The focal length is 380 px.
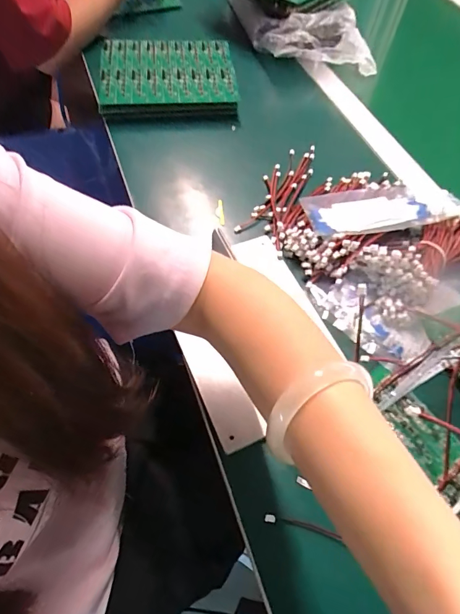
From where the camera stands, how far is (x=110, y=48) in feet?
1.944

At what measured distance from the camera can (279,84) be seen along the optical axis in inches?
24.92

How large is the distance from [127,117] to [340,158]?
33.6cm

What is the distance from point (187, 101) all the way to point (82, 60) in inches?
9.36

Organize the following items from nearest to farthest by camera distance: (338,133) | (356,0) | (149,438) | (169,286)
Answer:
(169,286), (149,438), (338,133), (356,0)

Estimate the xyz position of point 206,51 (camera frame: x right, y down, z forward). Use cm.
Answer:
(-3.7, -39.4, 59.0)

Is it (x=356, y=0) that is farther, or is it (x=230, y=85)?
(x=356, y=0)

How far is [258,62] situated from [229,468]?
0.647 meters

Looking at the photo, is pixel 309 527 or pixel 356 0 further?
pixel 356 0

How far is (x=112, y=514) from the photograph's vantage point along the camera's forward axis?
366 millimetres

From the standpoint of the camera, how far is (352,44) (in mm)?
608

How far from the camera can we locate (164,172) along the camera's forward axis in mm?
530

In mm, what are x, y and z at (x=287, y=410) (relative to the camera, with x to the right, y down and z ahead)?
(28, 50, 183)

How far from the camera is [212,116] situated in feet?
1.785

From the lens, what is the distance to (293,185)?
0.491 m

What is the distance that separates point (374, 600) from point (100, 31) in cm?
83.0

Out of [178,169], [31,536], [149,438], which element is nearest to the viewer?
[31,536]

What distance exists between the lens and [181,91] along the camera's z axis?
1.773ft

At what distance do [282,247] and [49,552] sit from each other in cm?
35.7

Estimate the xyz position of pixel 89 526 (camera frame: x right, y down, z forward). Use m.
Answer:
(-0.125, 0.196, 0.342)

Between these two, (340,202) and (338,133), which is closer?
(340,202)

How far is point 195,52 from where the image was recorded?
593 mm

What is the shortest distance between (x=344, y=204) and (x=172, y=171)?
239mm
